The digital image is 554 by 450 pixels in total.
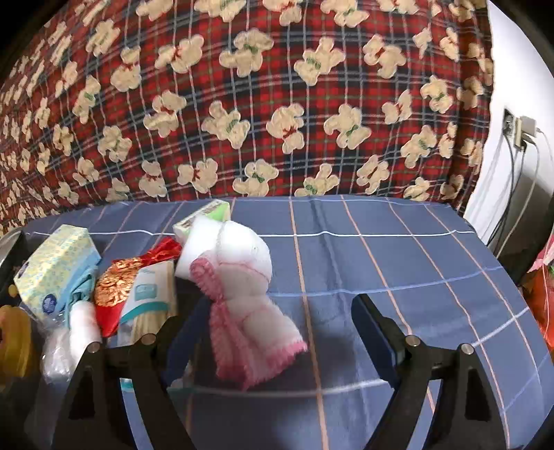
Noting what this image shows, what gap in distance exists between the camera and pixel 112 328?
12.7 centimetres

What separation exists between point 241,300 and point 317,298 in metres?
0.089

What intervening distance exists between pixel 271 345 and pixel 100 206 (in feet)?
1.454

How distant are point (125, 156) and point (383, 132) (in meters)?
0.434

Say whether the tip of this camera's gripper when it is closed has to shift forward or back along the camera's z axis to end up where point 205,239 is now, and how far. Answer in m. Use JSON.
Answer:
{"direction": "forward", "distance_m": 0.037}

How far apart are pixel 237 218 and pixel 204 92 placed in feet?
0.639

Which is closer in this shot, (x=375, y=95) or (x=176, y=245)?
(x=176, y=245)

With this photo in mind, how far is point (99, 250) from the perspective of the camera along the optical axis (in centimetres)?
22.8

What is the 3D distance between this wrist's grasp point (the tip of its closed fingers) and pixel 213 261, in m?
0.048

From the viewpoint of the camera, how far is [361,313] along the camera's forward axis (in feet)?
0.322

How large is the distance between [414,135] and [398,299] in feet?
0.949

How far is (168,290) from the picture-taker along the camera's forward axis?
138 millimetres

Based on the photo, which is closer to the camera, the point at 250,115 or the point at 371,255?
the point at 371,255

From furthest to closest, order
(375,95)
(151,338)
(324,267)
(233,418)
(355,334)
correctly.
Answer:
(375,95) > (324,267) > (355,334) > (233,418) > (151,338)

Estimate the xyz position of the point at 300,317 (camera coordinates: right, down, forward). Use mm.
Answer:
(18, 67, 172)

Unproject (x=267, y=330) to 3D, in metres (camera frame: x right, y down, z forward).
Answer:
(-0.007, 0.050, 0.109)

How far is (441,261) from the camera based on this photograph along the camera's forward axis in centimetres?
22.5

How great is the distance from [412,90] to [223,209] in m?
0.352

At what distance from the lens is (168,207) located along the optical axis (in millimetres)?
319

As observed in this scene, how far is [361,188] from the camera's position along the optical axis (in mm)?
355

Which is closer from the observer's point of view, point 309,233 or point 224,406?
point 224,406

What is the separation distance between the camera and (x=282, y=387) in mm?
122

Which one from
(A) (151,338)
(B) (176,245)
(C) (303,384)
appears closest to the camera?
(A) (151,338)

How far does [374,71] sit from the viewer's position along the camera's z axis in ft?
0.735

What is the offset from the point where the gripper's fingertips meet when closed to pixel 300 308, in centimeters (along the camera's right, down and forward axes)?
(1.7, 2.5, 5.1)

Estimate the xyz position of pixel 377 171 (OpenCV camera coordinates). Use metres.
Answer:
(0.171, -0.118, 0.332)

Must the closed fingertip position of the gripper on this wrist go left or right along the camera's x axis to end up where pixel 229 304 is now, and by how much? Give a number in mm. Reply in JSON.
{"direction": "left", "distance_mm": 31}
